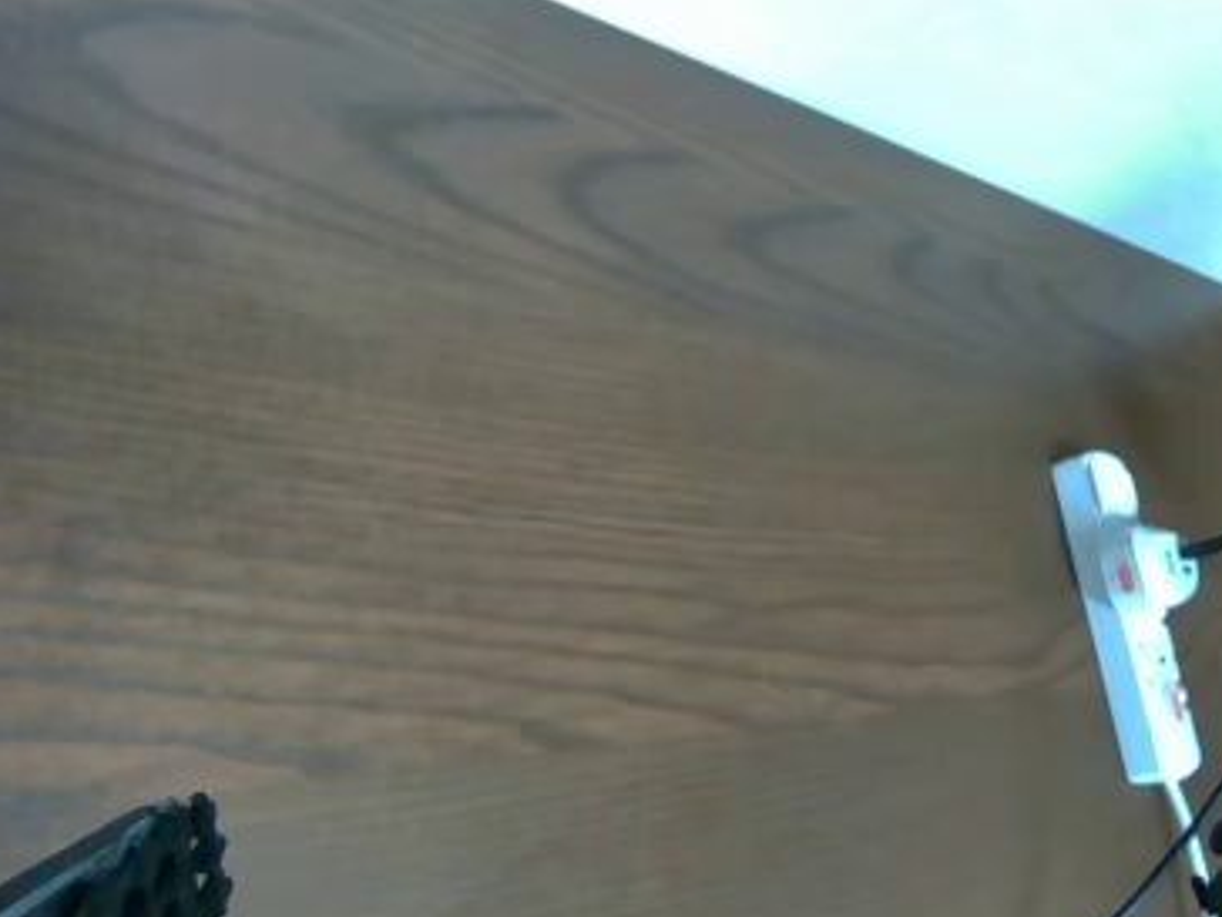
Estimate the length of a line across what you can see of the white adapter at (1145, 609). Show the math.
Real span ≈ 20.4 cm
Edges: (1105, 455), (1188, 773)
Apparent span = √((1188 − 1105)² + (773 − 455)²) = 329 px
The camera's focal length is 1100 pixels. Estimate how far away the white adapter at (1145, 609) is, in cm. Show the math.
Distance = focal length × real span / apparent span = 1100 × 20.4 / 329 = 68.2 cm
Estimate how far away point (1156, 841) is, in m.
0.669
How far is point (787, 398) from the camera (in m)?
0.559
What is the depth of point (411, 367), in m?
0.414
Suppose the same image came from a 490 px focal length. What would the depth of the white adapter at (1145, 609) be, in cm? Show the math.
Distance = focal length × real span / apparent span = 490 × 20.4 / 329 = 30.4 cm
